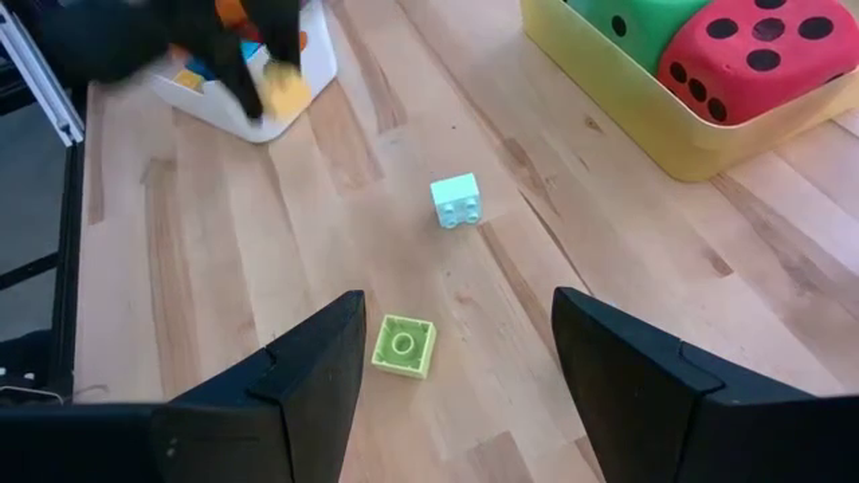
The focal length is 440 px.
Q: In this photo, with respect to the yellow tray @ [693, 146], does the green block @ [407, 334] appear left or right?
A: left
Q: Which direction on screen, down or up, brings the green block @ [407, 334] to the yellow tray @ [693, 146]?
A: up
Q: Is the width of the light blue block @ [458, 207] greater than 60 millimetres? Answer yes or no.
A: no
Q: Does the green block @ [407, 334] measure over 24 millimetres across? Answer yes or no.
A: yes
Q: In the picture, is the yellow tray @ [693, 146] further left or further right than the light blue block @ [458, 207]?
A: right
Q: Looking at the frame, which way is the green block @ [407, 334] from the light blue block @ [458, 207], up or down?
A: down
